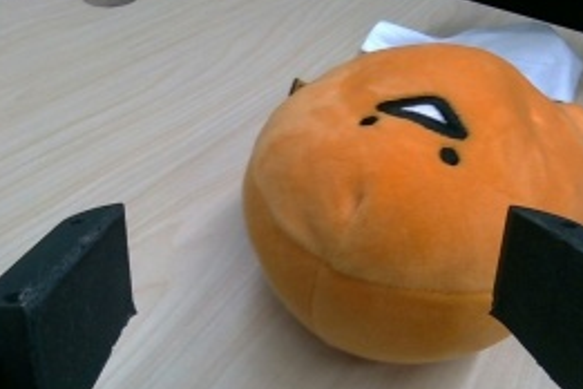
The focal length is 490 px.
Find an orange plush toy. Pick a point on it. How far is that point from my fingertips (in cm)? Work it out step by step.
Where the fingertips would meet: at (314, 227), depth ≈ 11.2 cm
Orange plush toy: at (423, 139), depth ≈ 14.1 cm
Ahead = object depth - fingertip depth = 14.1 - 11.2 = 2.9 cm
Right of the fingertips ≈ 3.4 cm
Down from the fingertips ≈ -2.4 cm
Total distance = √(ahead² + right² + down²) = √(2.9² + 3.4² + (-2.4)²) = 5.1 cm
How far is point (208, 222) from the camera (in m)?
0.247
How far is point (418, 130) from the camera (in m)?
0.142
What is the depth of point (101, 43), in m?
0.385
